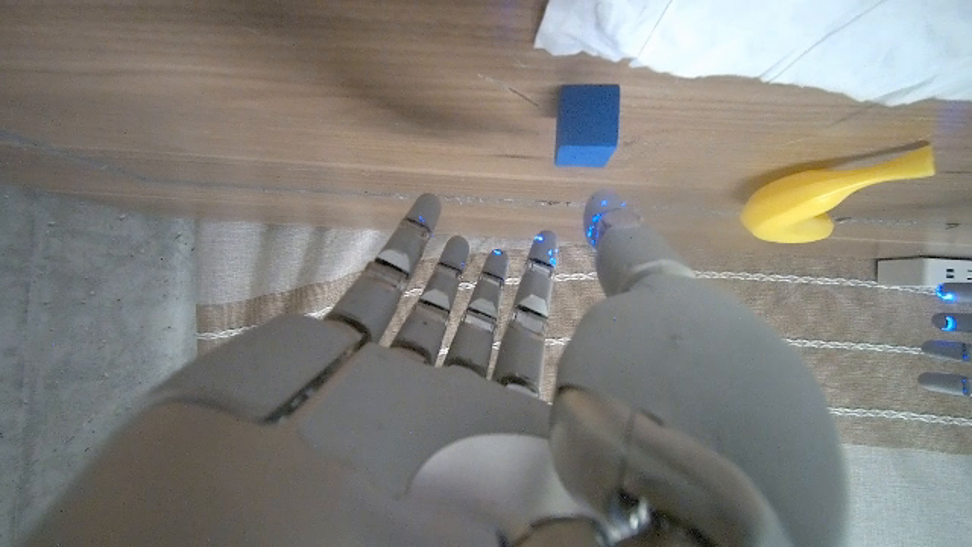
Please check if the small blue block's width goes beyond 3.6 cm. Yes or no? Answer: no
